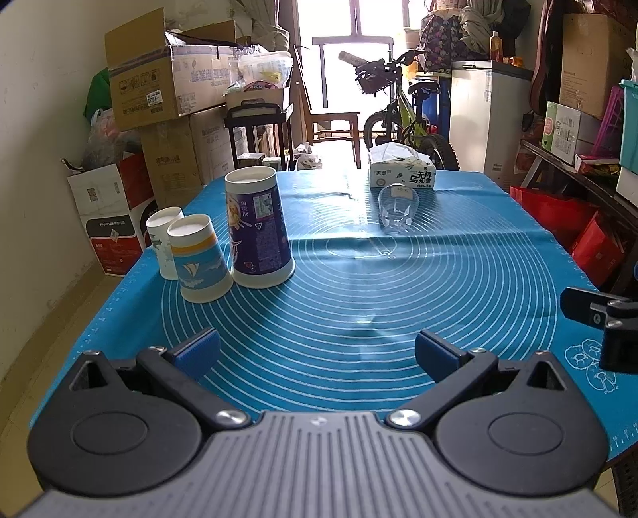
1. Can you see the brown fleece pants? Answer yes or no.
No
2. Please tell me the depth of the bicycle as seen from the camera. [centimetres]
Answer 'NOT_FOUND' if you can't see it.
128.6
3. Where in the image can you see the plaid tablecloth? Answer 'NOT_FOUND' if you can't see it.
NOT_FOUND
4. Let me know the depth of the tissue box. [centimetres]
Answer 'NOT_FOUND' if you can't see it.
53.1
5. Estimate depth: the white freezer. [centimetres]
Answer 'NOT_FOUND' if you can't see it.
117.6
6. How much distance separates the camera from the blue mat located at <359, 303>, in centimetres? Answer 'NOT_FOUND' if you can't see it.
30.4
